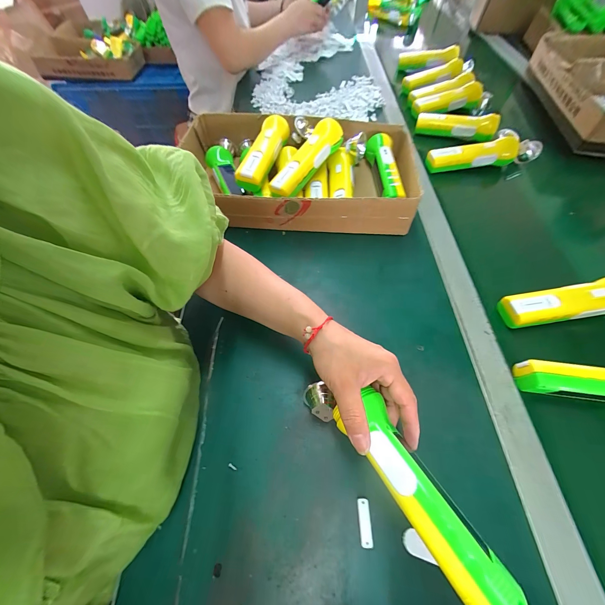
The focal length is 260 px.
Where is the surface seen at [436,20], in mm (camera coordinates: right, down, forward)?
(709, -1492, 1379)

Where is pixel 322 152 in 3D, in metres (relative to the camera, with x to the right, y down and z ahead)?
(0.034, -0.253, 0.438)

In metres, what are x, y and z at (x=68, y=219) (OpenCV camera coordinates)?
(-0.140, -0.049, 0.155)

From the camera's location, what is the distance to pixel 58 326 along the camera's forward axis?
0.166 metres

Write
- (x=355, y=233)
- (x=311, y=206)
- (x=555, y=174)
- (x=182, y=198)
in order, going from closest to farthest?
1. (x=182, y=198)
2. (x=311, y=206)
3. (x=355, y=233)
4. (x=555, y=174)

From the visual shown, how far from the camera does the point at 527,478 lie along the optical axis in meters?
0.279

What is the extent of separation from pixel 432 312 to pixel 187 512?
386mm

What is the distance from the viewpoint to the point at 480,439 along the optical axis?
298 millimetres

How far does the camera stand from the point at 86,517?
197 mm

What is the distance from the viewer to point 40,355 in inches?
6.11

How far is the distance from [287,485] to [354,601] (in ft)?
0.347

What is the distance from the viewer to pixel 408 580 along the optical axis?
24.0cm

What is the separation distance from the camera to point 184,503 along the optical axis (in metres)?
0.274

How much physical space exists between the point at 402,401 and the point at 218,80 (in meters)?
1.030

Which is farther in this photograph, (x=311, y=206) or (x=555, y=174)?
(x=555, y=174)

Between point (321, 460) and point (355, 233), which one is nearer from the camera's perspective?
point (321, 460)

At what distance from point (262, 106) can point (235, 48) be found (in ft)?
0.514

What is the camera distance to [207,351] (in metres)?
0.358

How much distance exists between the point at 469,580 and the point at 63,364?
11.66 inches

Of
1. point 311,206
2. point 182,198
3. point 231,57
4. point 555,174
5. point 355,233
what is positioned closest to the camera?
point 182,198

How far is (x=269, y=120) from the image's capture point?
1.666 feet

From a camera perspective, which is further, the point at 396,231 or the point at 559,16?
the point at 559,16

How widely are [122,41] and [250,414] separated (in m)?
2.306
